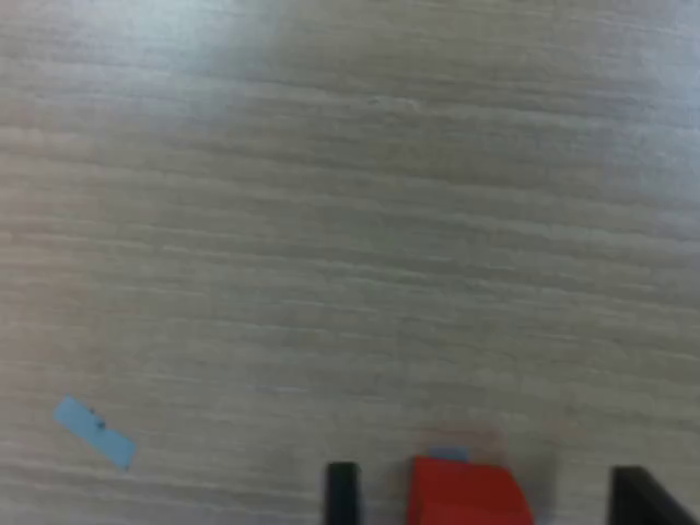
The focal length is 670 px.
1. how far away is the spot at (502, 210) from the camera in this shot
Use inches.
The camera is 6.5 inches from the spot at (502, 210).
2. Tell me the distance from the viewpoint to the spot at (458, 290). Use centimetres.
Looks like 16.8 centimetres.
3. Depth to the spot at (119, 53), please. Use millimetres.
Maybe 161 millimetres.
